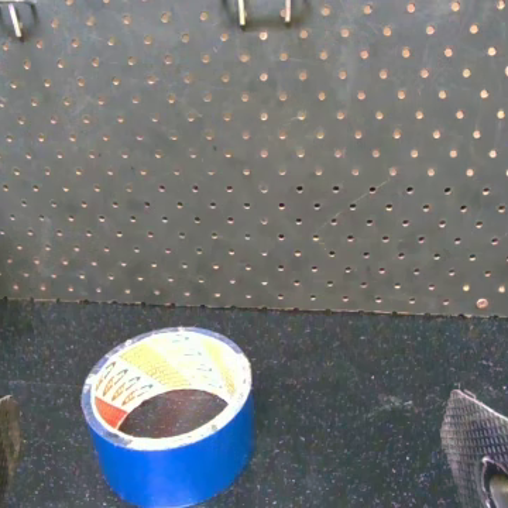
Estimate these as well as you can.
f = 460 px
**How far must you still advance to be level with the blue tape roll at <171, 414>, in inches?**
The blue tape roll at <171, 414> is 5.4 inches ahead.

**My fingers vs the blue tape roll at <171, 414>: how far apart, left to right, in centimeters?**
4.1 centimeters left, roughly.

